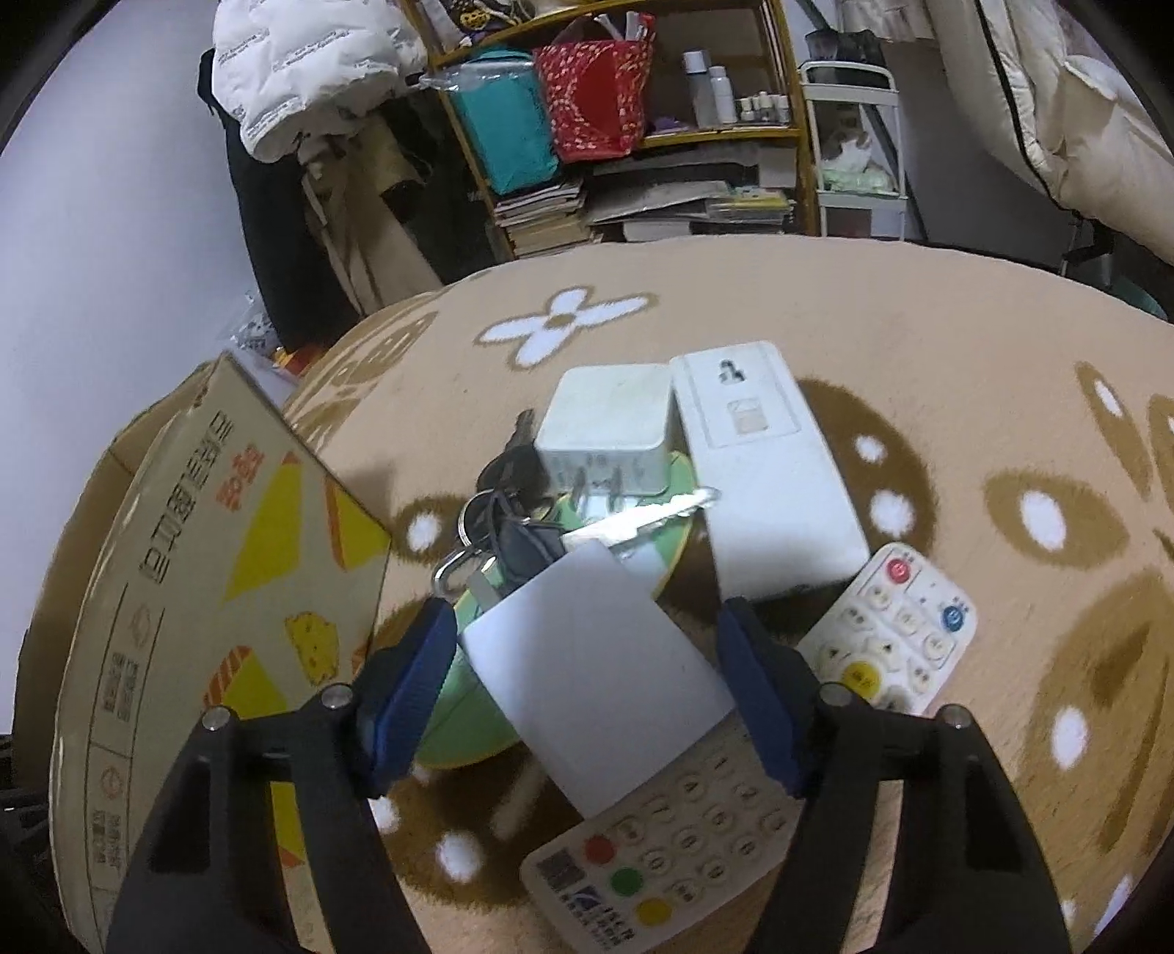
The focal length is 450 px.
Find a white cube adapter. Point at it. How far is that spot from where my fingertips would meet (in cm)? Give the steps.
Where the fingertips would meet: pixel (590, 611), depth ≈ 12.9 cm
White cube adapter: pixel (605, 433), depth ≈ 15.3 cm
Ahead = object depth − fingertip depth = 15.3 − 12.9 = 2.4 cm
Right of the fingertips ≈ 0.5 cm
Down from the fingertips ≈ -5.5 cm
Distance = √(ahead² + right² + down²) = √(2.4² + 0.5² + (-5.5)²) = 6.0 cm
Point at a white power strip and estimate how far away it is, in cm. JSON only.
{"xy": [769, 476], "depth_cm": 14.0}
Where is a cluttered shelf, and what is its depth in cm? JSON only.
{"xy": [625, 131], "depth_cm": 62.6}
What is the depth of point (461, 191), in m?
0.87
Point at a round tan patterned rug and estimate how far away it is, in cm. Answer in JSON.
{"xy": [953, 409], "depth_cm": 14.7}
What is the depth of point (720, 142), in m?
0.69
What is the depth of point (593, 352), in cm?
22.9
